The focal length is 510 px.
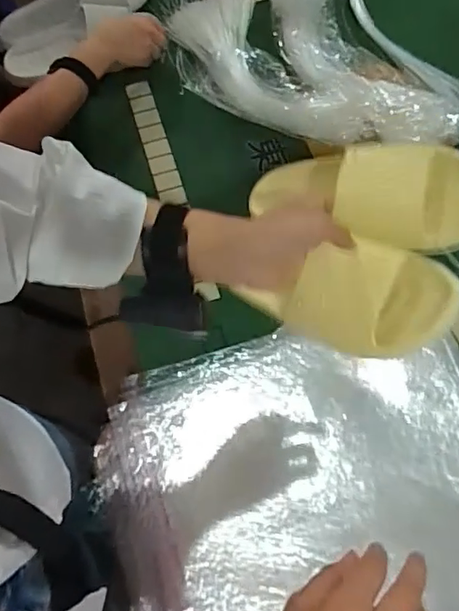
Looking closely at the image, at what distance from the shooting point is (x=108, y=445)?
0.624 m

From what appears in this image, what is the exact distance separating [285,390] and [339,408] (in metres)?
0.064

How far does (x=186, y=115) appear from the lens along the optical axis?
0.783m

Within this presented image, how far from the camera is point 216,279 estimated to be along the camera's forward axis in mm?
417

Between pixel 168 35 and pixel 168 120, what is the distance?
0.144 m

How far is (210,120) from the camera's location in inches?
30.50

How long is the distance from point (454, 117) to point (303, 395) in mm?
426

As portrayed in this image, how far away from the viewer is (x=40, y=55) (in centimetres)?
74.7

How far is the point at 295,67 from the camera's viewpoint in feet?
2.595

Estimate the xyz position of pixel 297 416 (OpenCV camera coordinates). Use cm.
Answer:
(7.4, 12.2, 62.8)

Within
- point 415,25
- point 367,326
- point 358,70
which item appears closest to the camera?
point 367,326

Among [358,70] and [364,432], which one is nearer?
[364,432]

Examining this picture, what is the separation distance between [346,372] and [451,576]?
218 mm

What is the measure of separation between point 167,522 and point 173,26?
723mm

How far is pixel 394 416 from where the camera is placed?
2.101ft

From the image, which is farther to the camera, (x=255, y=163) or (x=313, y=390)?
(x=255, y=163)

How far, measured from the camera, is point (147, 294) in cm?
40.3

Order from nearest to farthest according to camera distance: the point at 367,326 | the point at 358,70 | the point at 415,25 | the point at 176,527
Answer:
the point at 367,326 → the point at 176,527 → the point at 358,70 → the point at 415,25

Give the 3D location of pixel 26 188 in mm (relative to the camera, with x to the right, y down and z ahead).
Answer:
(-150, -86, 357)

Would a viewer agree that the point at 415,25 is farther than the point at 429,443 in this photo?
Yes

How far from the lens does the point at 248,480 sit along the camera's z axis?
62.1cm

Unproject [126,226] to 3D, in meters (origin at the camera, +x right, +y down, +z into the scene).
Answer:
(-0.078, -0.060, 0.378)

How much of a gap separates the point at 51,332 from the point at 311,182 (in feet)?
2.456
